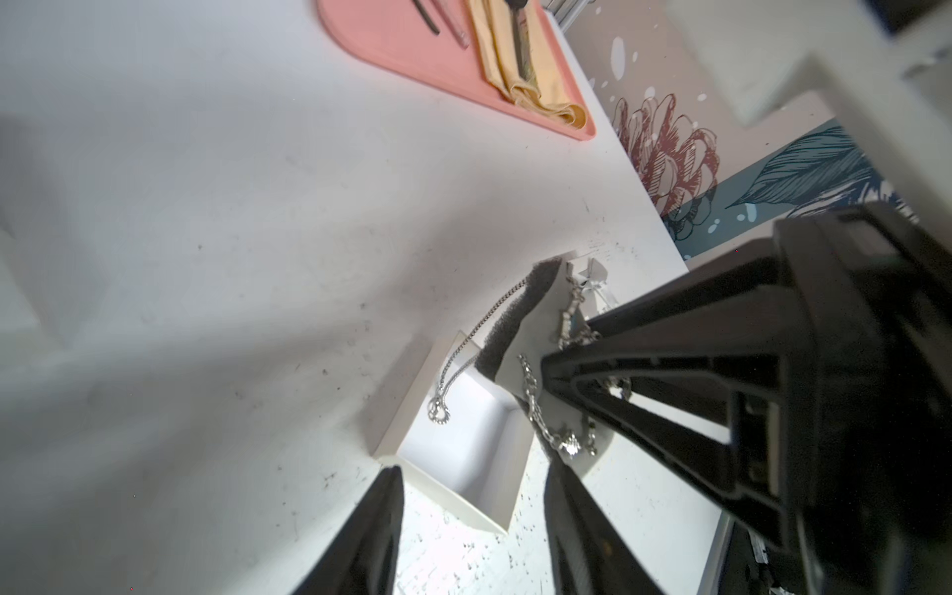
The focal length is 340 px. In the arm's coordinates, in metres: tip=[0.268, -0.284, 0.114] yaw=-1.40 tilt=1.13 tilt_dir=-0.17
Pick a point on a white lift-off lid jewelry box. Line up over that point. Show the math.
White lift-off lid jewelry box: at (464, 459)
Spot straight below the gripper: (361, 492)
Gap right in the picture: about 0.059 m
Gap up in the picture: about 0.017 m
Picture right, in the arm's axes = (cos(yaw), sin(yaw)) = (cos(-1.40), sin(-1.40)) = (0.170, -0.985)
Picture up, in the arm's axes = (-sin(yaw), cos(yaw)) = (0.985, 0.170)
Move = gap right * picture right + gap up * picture up = 0.059 * (0.170, -0.985) + 0.017 * (0.985, 0.170) = (0.027, -0.055) m
Goal = tip + move = (0.268, -0.284) + (0.027, -0.055) = (0.295, -0.339) m
Distance to move = sqrt(0.027^2 + (-0.055)^2) = 0.061 m
Lined up before the move (within 0.02 m)? 0.061 >= 0.02, so no
